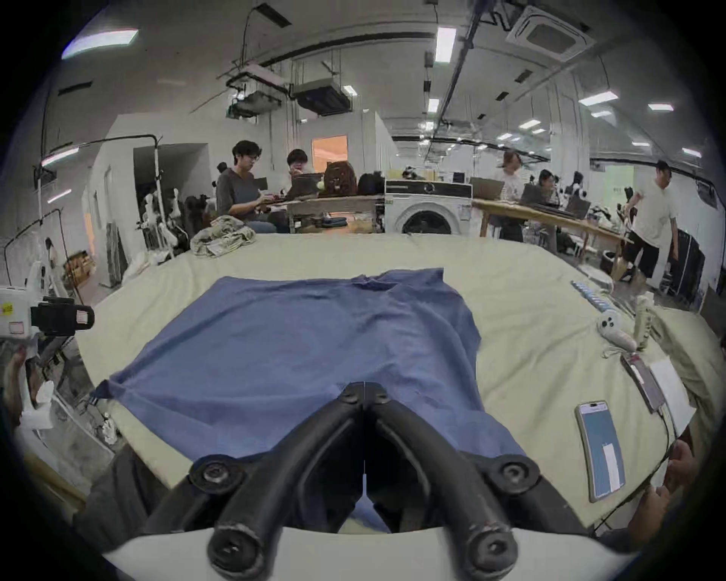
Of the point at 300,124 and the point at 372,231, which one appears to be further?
the point at 300,124

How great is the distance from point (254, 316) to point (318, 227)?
1812 mm

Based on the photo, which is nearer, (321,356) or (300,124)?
(321,356)

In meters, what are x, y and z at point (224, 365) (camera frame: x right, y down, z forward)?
(-0.215, 0.116, 0.278)

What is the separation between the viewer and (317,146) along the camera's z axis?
5.384 metres

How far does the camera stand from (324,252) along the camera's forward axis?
0.779 m

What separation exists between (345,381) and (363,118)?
678.5 cm

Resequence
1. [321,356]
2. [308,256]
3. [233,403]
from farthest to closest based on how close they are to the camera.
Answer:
[308,256], [321,356], [233,403]

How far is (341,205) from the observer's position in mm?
1504

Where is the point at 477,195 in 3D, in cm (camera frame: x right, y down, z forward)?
(94.6, -78.9, 151.6)

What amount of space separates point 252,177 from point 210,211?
133.26 inches

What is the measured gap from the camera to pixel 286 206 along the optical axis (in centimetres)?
155.5

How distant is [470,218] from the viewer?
1301mm

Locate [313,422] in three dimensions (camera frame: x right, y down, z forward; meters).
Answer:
(-0.020, 0.052, 0.073)

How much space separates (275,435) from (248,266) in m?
0.617

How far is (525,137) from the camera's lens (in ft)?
16.050

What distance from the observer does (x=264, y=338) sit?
1.099 ft

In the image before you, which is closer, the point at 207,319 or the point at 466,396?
the point at 466,396

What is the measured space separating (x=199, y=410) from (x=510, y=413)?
1.297 ft

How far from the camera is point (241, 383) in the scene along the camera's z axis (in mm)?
249

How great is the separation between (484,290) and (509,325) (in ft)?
0.475

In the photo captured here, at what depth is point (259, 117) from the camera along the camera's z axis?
4.446 meters

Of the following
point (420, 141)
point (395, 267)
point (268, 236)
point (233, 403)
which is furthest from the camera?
point (420, 141)
